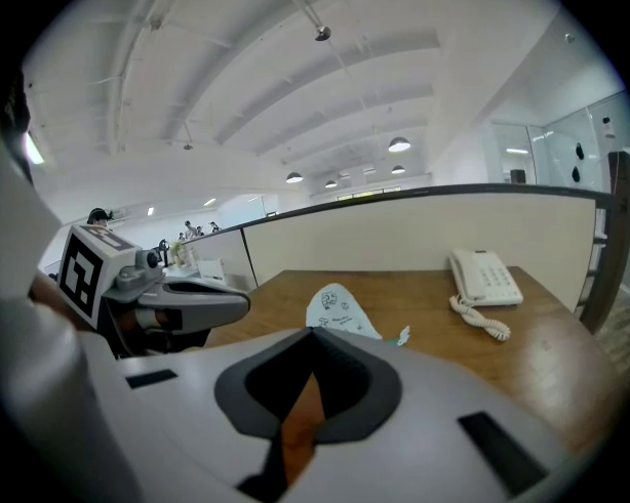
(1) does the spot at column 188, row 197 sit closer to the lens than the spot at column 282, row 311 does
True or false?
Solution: false
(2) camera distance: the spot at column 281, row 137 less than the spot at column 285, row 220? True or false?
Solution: false
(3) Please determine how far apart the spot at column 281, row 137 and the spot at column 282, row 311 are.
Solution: 488.0 cm
